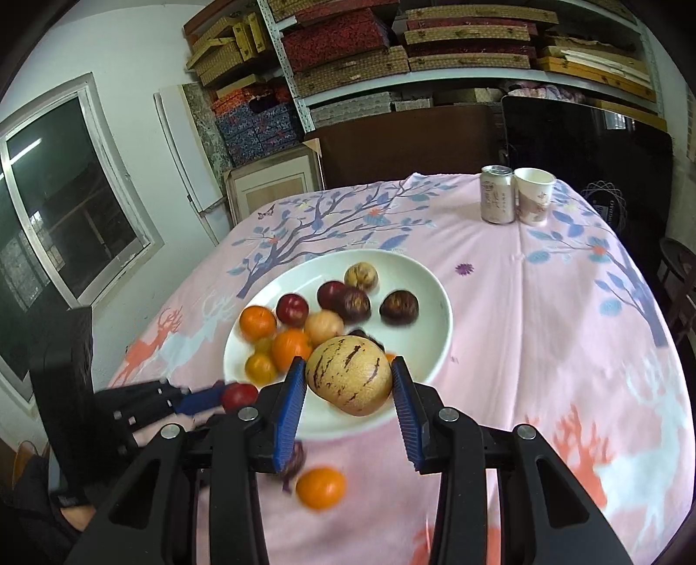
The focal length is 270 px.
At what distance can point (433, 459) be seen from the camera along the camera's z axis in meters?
0.06

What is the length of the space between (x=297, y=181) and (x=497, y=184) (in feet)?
3.66

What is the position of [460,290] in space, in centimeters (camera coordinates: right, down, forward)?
(13.7, -0.8, 31.1)

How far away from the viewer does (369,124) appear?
3.394 feet

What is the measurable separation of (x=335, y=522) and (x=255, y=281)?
1.293 ft

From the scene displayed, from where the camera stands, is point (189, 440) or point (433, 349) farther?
point (433, 349)

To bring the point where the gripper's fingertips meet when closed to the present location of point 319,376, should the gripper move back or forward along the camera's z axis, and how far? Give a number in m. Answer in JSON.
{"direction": "back", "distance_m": 0.020}

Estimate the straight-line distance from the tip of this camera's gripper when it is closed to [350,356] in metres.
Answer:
0.02

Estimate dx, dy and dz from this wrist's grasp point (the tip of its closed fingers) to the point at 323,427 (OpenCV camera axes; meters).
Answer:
(-0.024, 0.079, 0.085)

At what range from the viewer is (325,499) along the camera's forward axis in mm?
159

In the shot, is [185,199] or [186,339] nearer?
[186,339]

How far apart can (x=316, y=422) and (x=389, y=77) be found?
4.123ft

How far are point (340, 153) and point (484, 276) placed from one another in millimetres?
1095

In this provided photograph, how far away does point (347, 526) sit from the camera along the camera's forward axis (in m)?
0.15

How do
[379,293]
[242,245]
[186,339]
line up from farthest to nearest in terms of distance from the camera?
[242,245]
[186,339]
[379,293]

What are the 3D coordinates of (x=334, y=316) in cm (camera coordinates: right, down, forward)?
(-1.7, 2.2, 29.0)

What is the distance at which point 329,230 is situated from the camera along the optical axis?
0.53 meters

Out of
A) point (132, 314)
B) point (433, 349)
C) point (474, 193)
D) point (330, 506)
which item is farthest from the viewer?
point (132, 314)

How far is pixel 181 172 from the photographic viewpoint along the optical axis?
1170mm

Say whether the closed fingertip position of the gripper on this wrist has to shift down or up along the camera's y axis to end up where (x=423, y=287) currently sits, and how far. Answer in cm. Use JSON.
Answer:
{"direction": "up", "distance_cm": 4.6}

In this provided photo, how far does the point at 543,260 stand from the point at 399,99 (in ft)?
3.68

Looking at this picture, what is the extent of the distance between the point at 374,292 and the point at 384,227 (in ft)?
0.61

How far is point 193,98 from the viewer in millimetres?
1065

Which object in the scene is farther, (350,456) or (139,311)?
(139,311)

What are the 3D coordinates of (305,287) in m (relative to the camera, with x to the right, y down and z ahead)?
(-0.063, -0.012, 0.374)

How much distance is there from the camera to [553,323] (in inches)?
8.88

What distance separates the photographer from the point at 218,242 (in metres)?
1.50
